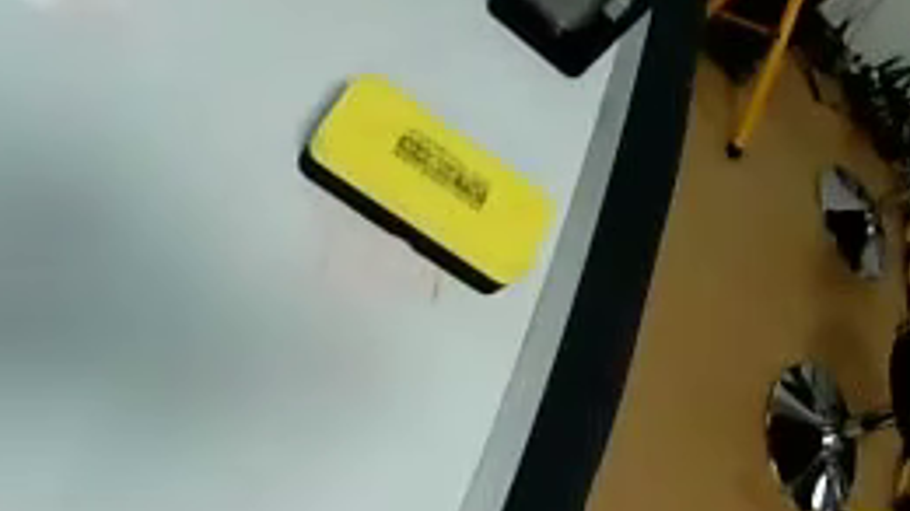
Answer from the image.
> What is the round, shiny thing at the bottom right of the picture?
a chrome stool or chair base
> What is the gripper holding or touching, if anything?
nothing that can be seen
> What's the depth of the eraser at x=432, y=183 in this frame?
It's 0.317 metres away.
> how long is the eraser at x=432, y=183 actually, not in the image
0.115 metres end to end.
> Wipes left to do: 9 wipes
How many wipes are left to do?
9 wipes
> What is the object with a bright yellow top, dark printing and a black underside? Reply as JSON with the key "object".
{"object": "whiteboard eraser"}
